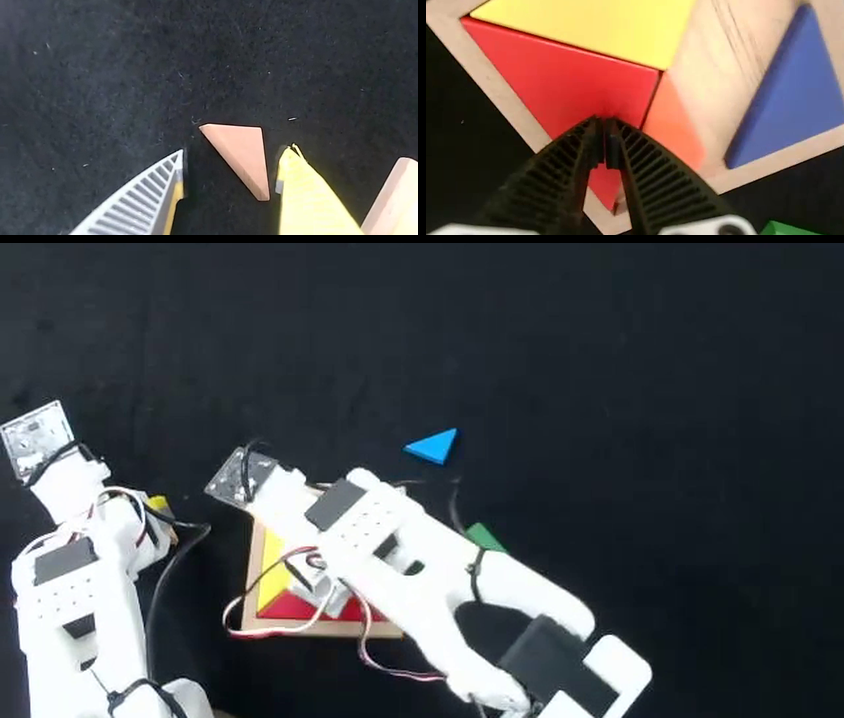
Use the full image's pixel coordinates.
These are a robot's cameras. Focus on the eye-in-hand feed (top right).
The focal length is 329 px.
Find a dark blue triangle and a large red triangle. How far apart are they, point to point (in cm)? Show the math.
Dark blue triangle: pixel (795, 92), depth ≈ 11.8 cm
Large red triangle: pixel (557, 77), depth ≈ 11.4 cm
Offset across the image ≈ 8.4 cm
Depth offset = 11.8 − 11.4 = 0.4 cm
Total distance = √(offset across the image² + depth offset²) = √(8.4² + 0.4²) = 8.4 cm
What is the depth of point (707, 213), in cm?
8.5
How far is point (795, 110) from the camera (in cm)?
12.0
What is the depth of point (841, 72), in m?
0.115
